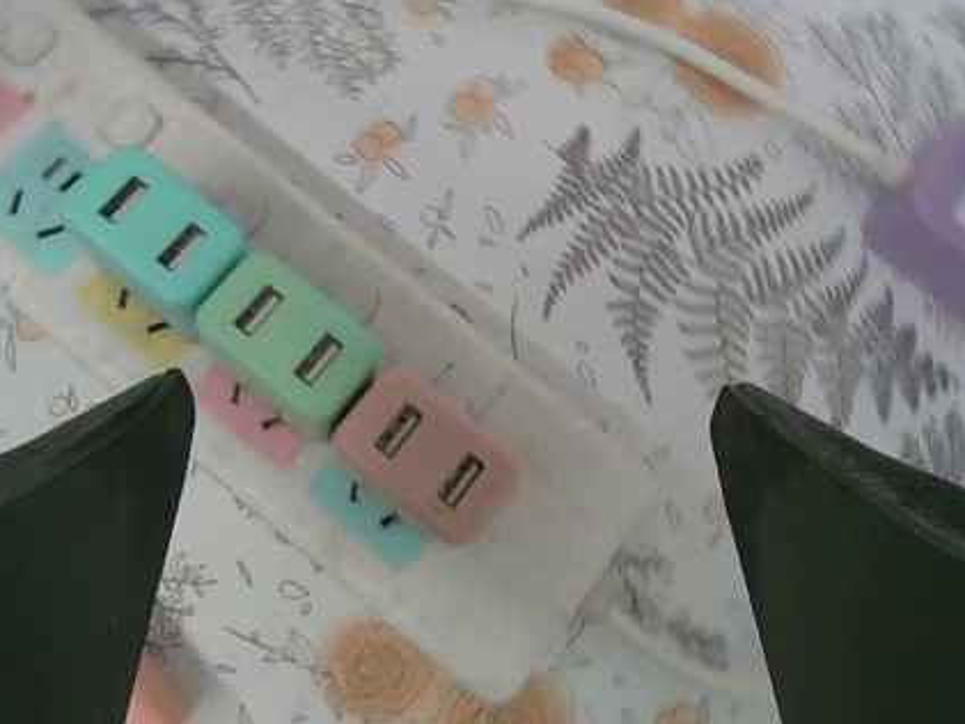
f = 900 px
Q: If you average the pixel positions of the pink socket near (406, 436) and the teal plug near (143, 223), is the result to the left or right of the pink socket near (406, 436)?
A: left
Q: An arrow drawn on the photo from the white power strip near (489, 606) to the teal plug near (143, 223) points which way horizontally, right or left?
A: left
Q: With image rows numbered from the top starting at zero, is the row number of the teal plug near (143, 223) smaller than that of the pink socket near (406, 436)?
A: yes
